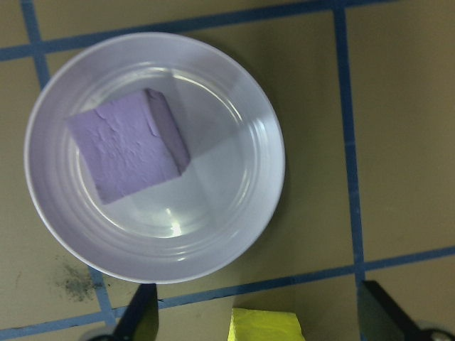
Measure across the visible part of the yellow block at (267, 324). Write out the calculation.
Real span ~ 6.3 cm
Edge pixels: (230, 324), (298, 324)
Apparent span = 298 - 230 = 68 px
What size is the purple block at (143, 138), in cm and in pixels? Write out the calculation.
Real span ~ 7.3 cm
Edge pixels: (85, 162), (176, 125)
Apparent span = sqrt((176 - 85)**2 + (162 - 125)**2) = 98 px
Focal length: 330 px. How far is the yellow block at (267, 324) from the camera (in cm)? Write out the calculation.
Depth = focal length * real span / apparent span = 330 * 6.3 / 68 = 30.6 cm
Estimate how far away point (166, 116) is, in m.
0.243
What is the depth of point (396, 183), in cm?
29.7
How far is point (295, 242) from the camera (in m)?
0.304
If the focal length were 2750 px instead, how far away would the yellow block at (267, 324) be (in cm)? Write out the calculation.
Depth = focal length * real span / apparent span = 2750 * 6.3 / 68 = 254.8 cm
